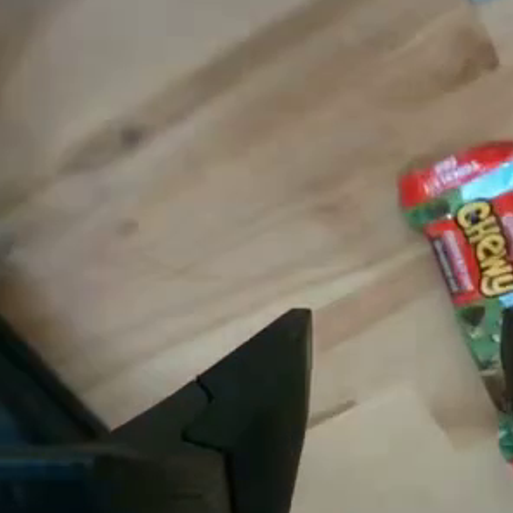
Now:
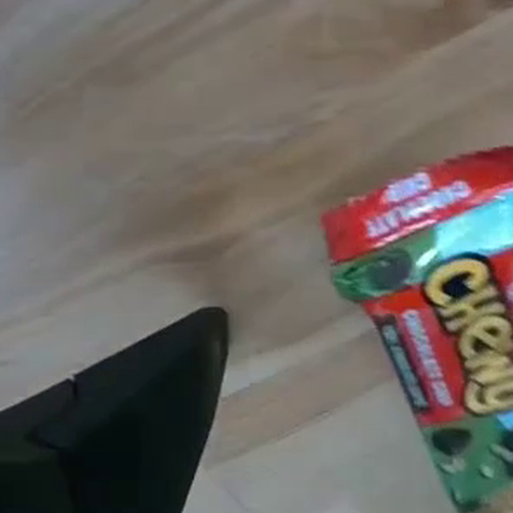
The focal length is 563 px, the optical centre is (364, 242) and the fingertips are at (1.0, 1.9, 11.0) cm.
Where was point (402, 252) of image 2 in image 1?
[443, 199]
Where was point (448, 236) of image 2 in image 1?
[468, 190]
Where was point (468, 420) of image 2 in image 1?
[483, 300]
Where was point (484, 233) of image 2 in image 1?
[488, 187]
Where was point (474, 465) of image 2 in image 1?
[487, 333]
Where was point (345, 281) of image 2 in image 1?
[412, 217]
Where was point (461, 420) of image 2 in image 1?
[479, 300]
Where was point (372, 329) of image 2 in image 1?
[427, 247]
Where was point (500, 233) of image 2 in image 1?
[496, 187]
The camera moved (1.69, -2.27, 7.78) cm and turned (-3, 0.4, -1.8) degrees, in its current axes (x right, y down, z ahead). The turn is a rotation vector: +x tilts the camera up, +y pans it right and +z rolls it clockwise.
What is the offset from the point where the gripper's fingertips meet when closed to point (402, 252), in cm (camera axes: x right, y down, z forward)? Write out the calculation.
In image 1: (443, 199)
Lens distortion: small
With the camera's turn undone = (443, 199) rotated by (3, -0.4, 1.8) degrees = (441, 172)
Shift in y = 172 - 252 = -80 px
Pixels from centre = 172 - 242 = -70 px
Depth = (focal length * move down - pixels from centre * move ahead) / shift = (563 * (-2.27) - (-70) * 7.78) / (-80) = (-1278.01 - (-544.6)) / (-80) = -733.41 / (-80) = 9.2 cm
Right of the camera = (x - centre x) * depth / focal length = (402 - 364) * 9.2 / 563 = 0.6 cm
Down from the camera = (y - centre y) * depth / focal length = (252 - 242) * 9.2 / 563 = 0.2 cm
From the fingertips = (right, down, depth) - fingertips = (0.6, 0.2, 9.2) - (1.0, 1.9, 11.0) = (-0.4, -1.7, -1.8) cm
If I closed now, would that point be between the fingertips? no
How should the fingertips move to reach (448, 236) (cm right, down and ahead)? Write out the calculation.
In image 1: (468, 190)
Lens distortion: small
With the camera's turn undone = (468, 190) rotated by (3, -0.4, 1.8) degrees = (467, 163)
Shift in y = 163 - 236 = -73 px
Pixels from centre = 163 - 242 = -79 px
Depth = (focal length * move down - pixels from centre * move ahead) / shift = (563 * (-2.27) - (-79) * 7.78) / (-73) = (-1278.01 - (-614.62)) / (-73) = -663.39 / (-73) = 9.1 cm
Right of the camera = (x - centre x) * depth / focal length = (448 - 364) * 9.1 / 563 = 1.4 cm
Down from the camera = (y - centre y) * depth / focal length = (236 - 242) * 9.1 / 563 = -0.1 cm
From the fingertips = (right, down, depth) - fingertips = (1.4, -0.1, 9.1) - (1.0, 1.9, 11.0) = (0.4, -2.0, -1.9) cm
If I closed now, would that point be between the fingertips? no
